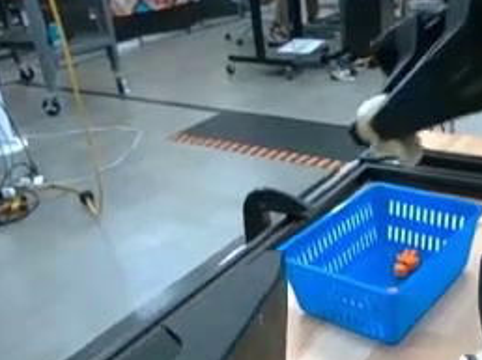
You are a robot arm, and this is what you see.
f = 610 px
* **the blue basket at (x=393, y=217)_width (cm):** 12.7
